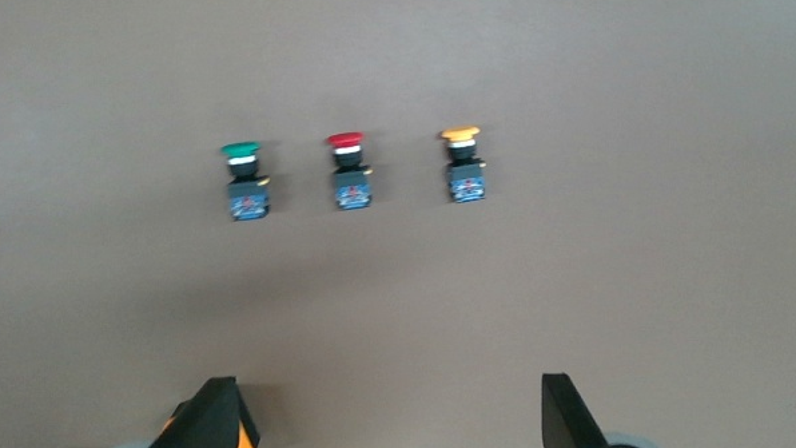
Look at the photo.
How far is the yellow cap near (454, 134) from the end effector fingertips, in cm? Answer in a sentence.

Right now, the yellow cap near (454, 134) is 40.0 centimetres from the gripper tips.

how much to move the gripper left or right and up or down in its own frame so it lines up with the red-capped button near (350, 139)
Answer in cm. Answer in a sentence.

The in-plane displacement from the gripper axis to the red-capped button near (350, 139) amounts to 6.1 centimetres left and 7.4 centimetres up.

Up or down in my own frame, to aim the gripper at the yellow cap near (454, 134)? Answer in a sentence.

In the gripper frame, pointing straight at the yellow cap near (454, 134) requires the gripper to move up.

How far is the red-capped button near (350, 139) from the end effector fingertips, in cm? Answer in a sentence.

Right now, the red-capped button near (350, 139) is 39.3 centimetres from the gripper tips.

